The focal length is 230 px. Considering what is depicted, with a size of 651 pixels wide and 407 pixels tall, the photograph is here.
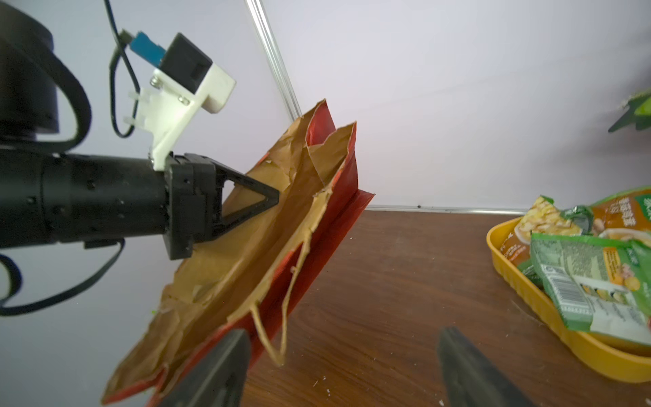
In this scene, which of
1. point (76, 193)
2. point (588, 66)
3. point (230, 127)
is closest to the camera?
point (76, 193)

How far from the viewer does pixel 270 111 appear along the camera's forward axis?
0.690 metres

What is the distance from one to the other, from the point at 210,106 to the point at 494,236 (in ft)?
1.702

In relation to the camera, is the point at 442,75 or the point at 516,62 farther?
the point at 442,75

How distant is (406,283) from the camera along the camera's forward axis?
49.4 cm

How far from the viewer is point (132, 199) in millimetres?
165

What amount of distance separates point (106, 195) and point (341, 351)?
401mm

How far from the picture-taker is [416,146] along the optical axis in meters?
0.604

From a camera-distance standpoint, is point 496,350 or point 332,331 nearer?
point 496,350

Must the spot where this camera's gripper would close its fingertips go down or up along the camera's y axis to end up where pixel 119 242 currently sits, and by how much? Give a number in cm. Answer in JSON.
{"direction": "up", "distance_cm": 2.3}

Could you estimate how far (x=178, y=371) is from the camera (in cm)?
17.9

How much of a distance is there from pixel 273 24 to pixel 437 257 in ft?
2.353

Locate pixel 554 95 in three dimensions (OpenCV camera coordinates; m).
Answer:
(0.418, -0.189, 0.425)

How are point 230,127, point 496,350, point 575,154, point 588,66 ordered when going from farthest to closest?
point 230,127, point 575,154, point 588,66, point 496,350

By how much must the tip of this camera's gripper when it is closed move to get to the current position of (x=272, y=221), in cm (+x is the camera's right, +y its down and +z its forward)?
(-6.2, -3.3, 14.6)

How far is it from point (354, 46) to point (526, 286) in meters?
0.578

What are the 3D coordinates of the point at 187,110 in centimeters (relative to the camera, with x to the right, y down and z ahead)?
(-11.2, -6.8, 17.8)

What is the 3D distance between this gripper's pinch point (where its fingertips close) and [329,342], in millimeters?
392

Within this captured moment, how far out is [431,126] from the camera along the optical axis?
56.1 centimetres

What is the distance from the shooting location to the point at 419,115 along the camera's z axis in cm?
56.3

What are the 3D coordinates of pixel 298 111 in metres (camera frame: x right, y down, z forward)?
(-0.101, -0.275, 0.730)

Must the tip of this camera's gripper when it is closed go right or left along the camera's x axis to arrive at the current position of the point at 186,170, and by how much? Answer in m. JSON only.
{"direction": "left", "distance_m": 0.109}

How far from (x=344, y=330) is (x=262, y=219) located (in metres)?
0.314

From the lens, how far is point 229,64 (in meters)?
0.588

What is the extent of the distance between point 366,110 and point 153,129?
1.767 ft

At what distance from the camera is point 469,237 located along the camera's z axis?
0.547 m

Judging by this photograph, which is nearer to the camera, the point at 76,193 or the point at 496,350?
the point at 76,193
